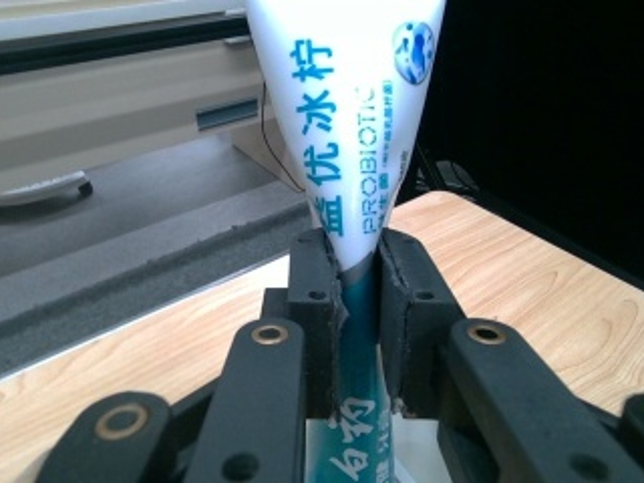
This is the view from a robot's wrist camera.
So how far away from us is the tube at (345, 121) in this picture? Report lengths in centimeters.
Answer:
8.3
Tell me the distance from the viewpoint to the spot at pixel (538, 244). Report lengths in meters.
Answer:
0.467
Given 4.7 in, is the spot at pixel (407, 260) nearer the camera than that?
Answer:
yes
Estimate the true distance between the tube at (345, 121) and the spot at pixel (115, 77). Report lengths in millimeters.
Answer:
1273
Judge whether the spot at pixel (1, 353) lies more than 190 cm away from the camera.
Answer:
no
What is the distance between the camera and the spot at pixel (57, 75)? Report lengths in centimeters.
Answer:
106.4
